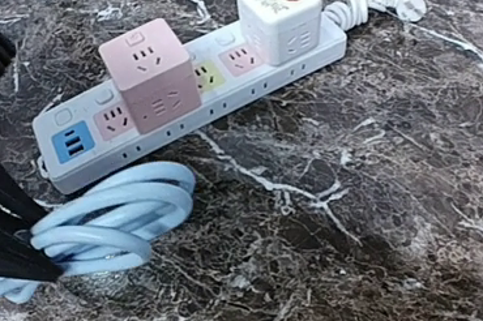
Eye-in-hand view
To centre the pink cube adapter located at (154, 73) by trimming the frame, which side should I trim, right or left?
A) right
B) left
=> A)
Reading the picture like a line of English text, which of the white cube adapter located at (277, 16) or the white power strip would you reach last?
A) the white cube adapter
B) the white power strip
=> A)
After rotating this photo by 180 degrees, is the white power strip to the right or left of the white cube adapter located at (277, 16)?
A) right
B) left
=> A)
